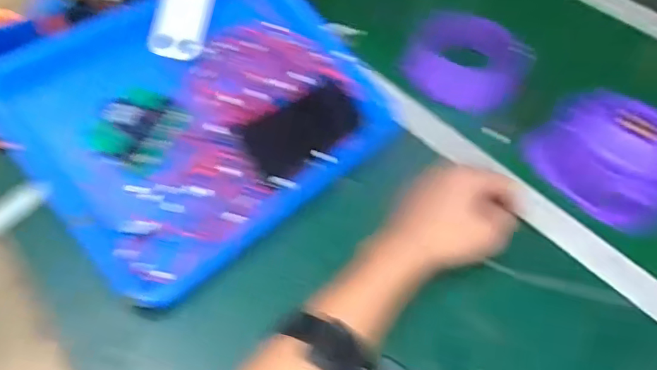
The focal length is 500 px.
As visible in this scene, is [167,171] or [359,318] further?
[167,171]

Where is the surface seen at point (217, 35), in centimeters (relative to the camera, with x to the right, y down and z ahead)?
(-12.2, -16.2, 53.4)

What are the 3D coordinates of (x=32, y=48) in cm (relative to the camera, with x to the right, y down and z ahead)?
(-26.1, -12.0, 41.5)

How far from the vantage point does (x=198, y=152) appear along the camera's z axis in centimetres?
44.9

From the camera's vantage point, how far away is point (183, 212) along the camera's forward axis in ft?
1.422

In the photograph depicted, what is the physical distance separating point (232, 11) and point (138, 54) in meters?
0.133

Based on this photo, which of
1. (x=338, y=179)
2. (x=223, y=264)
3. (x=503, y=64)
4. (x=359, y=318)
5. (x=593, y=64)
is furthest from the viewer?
(x=593, y=64)

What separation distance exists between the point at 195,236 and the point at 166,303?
6.2cm

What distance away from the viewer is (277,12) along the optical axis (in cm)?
57.5

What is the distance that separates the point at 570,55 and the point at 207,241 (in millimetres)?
964

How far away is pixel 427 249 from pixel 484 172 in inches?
4.26

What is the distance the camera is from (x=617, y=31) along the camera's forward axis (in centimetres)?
102.6

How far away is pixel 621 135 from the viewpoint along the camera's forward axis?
0.557 metres

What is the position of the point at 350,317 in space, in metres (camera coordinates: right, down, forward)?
(0.014, 0.094, 0.362)

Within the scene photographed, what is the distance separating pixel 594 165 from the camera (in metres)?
0.556

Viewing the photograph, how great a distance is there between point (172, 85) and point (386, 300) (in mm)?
282

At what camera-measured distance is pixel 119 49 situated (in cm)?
45.4

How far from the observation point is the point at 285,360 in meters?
0.327

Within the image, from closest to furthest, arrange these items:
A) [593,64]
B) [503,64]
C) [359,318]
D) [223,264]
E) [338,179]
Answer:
[359,318] → [223,264] → [338,179] → [503,64] → [593,64]

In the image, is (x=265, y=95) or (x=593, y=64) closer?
(x=265, y=95)

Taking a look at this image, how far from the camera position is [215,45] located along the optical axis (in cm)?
50.0

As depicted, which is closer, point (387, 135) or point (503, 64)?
point (387, 135)

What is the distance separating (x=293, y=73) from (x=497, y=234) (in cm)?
24.9
